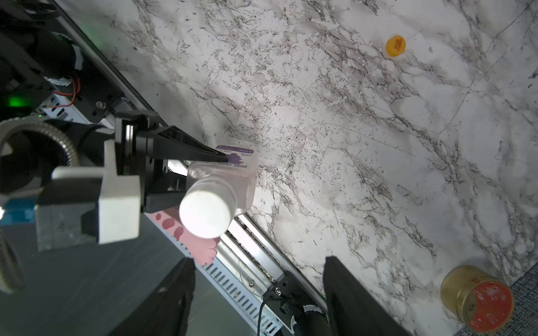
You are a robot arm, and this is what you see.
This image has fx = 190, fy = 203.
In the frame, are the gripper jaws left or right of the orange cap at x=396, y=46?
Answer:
left
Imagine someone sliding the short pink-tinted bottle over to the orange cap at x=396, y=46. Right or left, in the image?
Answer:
right
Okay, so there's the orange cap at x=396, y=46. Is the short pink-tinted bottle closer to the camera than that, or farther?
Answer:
closer
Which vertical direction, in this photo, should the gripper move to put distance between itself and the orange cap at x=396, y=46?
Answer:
down
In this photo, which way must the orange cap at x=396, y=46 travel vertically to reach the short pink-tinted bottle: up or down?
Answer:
down
